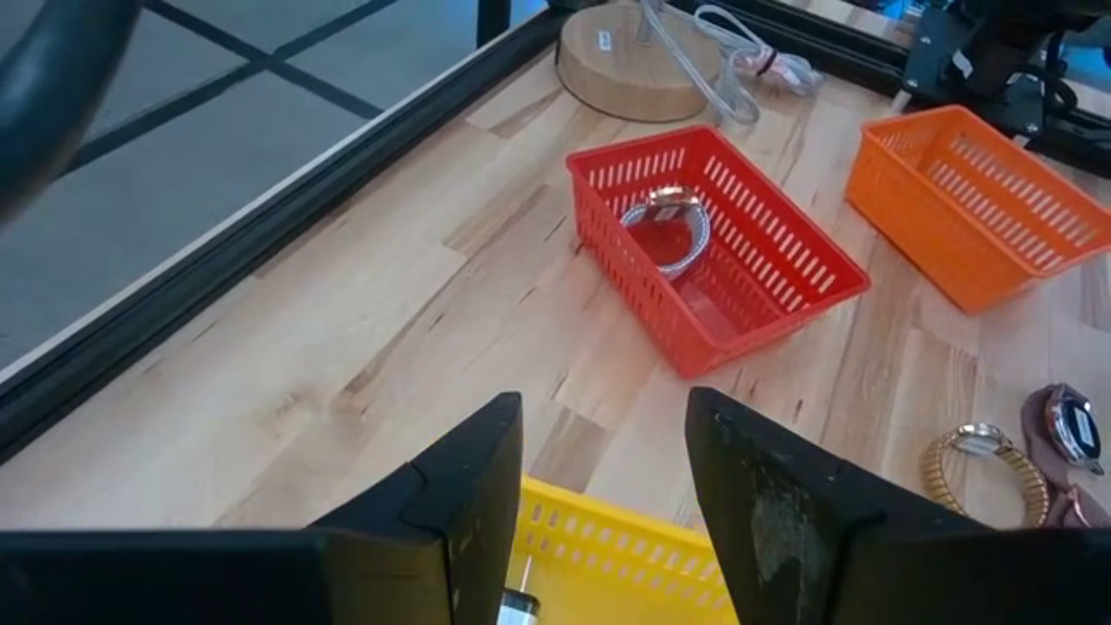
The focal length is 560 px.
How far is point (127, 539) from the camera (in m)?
0.034
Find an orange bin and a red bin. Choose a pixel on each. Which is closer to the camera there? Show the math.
Orange bin: pixel (972, 191), depth ≈ 42.0 cm
Red bin: pixel (762, 226), depth ≈ 35.3 cm
Depths: 35.3 < 42.0
Closer: red bin
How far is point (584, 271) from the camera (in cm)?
36.0
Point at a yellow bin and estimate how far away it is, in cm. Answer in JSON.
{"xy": [606, 556], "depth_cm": 23.0}
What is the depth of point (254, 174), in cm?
161.6
